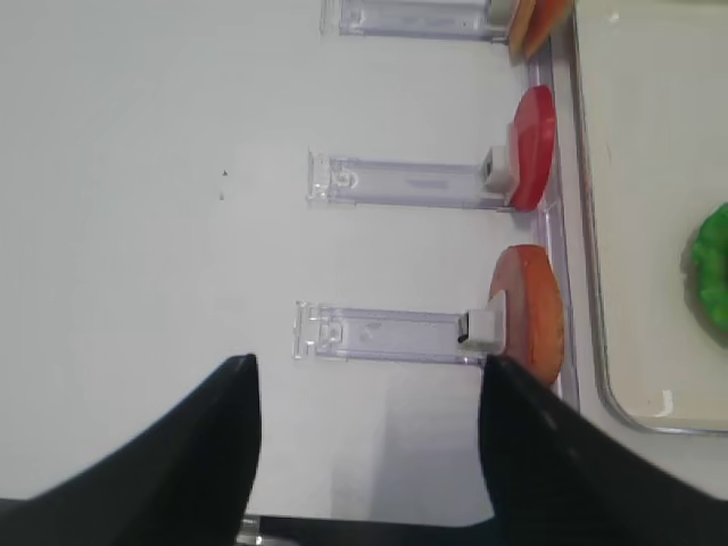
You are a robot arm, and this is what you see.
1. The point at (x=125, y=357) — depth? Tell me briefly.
The camera is separated from the point at (x=125, y=357) by 36.3 centimeters.
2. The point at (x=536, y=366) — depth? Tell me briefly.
The camera is separated from the point at (x=536, y=366) by 27.9 centimeters.
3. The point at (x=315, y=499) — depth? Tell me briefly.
The camera is separated from the point at (x=315, y=499) by 33.6 centimeters.
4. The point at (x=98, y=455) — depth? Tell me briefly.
The camera is separated from the point at (x=98, y=455) by 34.3 centimeters.
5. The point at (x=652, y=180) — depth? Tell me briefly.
The camera is separated from the point at (x=652, y=180) by 41.6 centimeters.
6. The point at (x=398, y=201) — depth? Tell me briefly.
The camera is separated from the point at (x=398, y=201) by 40.7 centimeters.
